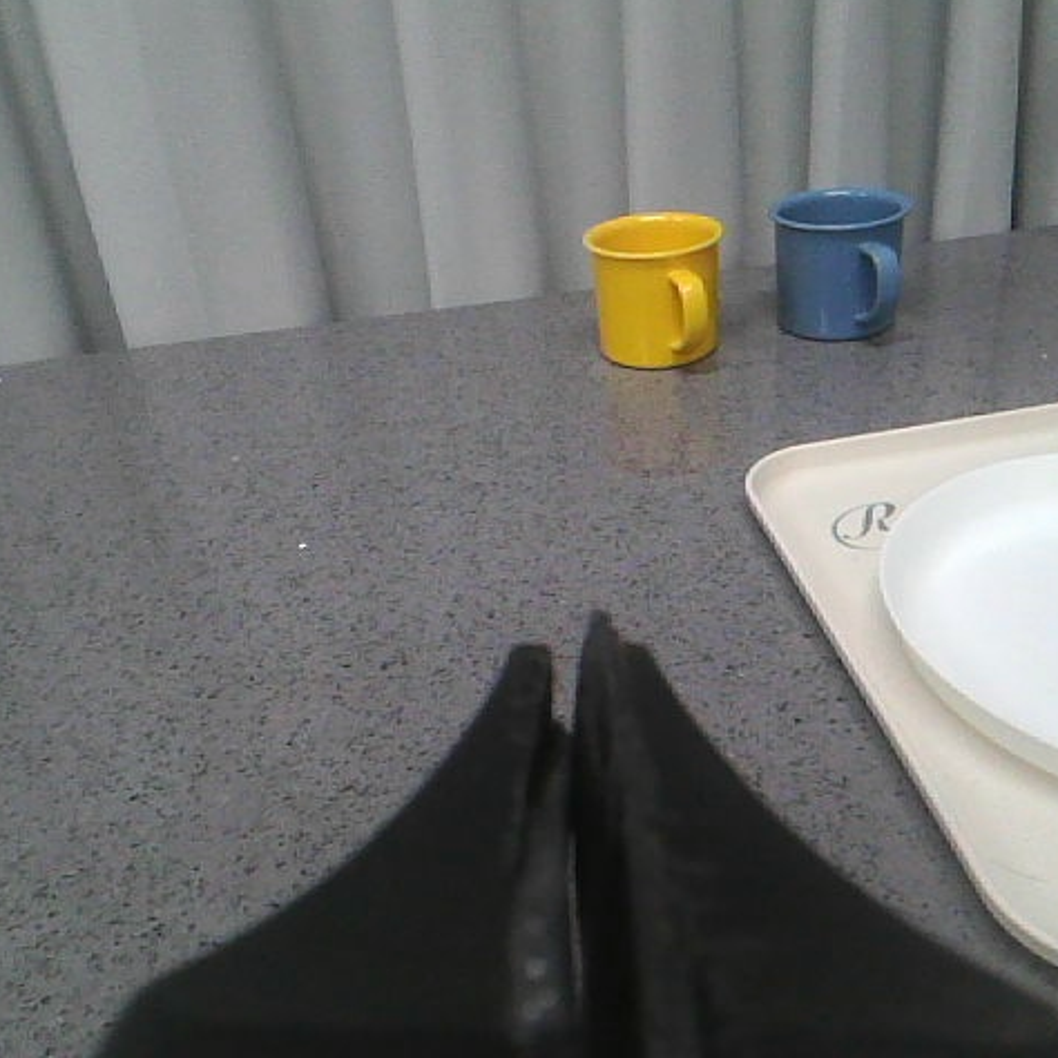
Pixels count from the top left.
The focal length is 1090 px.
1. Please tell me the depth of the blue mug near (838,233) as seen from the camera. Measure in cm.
58.5 cm.
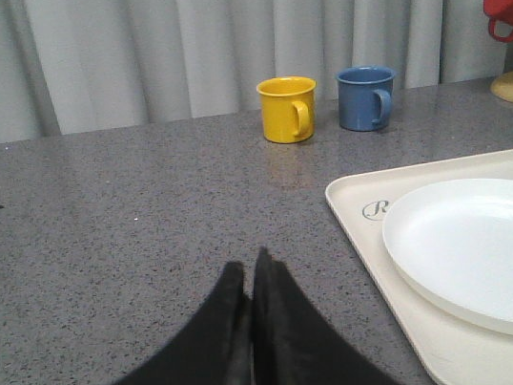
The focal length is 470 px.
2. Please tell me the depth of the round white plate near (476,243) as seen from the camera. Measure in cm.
38.3 cm.
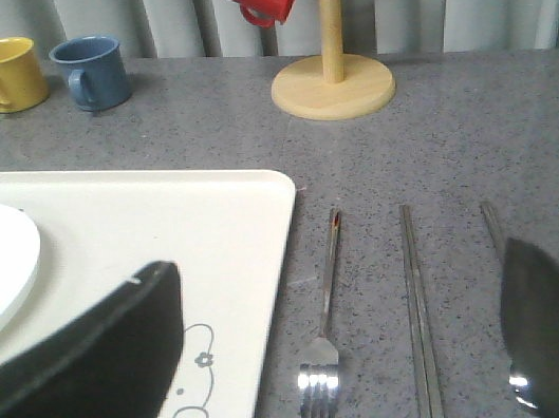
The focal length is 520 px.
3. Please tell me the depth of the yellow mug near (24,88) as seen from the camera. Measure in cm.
61.5 cm.
